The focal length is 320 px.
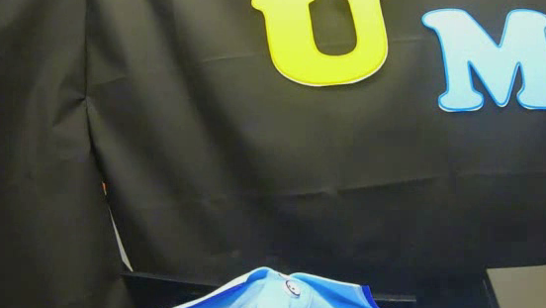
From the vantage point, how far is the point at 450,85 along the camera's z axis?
675 mm

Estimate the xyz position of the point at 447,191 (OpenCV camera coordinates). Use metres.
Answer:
(0.420, 0.091, 0.696)

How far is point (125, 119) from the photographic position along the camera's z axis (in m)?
0.757

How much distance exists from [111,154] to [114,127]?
0.265ft

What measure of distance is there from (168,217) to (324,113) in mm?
488

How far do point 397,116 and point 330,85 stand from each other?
174 mm

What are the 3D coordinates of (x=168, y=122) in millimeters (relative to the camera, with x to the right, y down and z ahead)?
(-256, -95, 769)

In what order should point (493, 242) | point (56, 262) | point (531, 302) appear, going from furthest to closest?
1. point (493, 242)
2. point (56, 262)
3. point (531, 302)

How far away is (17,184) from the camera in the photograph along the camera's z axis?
0.558 metres

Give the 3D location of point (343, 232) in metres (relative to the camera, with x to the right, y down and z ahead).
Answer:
(0.174, 0.217, 0.759)

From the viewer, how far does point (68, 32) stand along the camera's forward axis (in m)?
0.699

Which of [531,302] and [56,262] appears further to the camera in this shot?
[56,262]

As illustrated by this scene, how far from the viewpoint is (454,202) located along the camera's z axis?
0.693 m

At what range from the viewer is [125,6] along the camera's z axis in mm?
729

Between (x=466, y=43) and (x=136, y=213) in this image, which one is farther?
(x=136, y=213)

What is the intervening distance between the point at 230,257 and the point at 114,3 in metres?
0.868

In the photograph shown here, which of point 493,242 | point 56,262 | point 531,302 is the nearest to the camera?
point 531,302

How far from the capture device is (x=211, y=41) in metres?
0.749

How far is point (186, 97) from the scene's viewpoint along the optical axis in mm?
766

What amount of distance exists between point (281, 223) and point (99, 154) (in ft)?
1.675

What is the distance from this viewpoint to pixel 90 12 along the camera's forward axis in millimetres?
730

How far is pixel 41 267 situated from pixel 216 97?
62.7 centimetres
